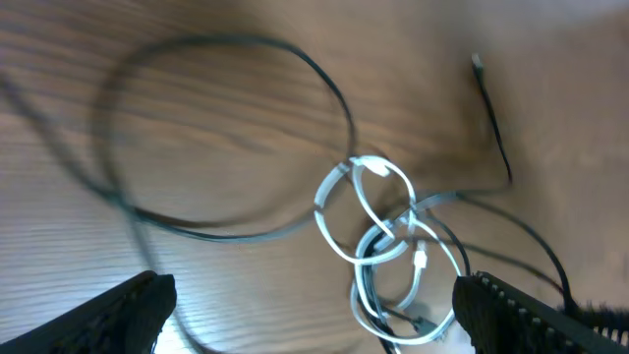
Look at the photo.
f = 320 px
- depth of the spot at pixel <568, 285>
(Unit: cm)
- 51.1 cm
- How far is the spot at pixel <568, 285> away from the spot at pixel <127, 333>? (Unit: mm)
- 641 mm
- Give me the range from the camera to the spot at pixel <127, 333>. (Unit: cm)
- 8.1 cm
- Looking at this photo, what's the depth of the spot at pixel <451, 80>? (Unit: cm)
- 37.5 cm
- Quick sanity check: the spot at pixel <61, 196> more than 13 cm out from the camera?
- Yes
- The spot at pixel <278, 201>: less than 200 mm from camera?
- No
